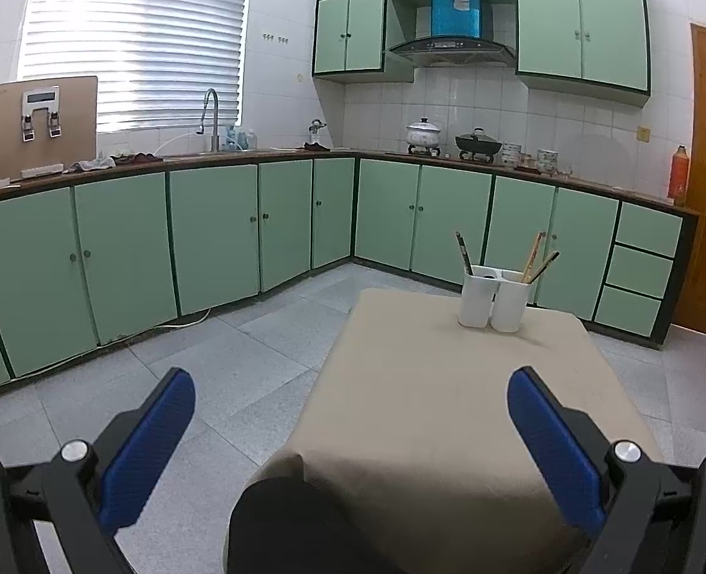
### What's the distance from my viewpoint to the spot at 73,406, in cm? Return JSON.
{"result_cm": 106.6}

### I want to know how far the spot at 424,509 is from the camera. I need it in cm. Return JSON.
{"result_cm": 44.6}

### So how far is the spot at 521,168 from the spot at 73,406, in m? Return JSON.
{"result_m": 2.450}

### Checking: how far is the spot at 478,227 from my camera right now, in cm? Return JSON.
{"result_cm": 211.2}

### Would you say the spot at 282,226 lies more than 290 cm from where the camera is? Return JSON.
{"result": false}

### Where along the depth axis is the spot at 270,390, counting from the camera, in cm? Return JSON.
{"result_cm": 135.0}

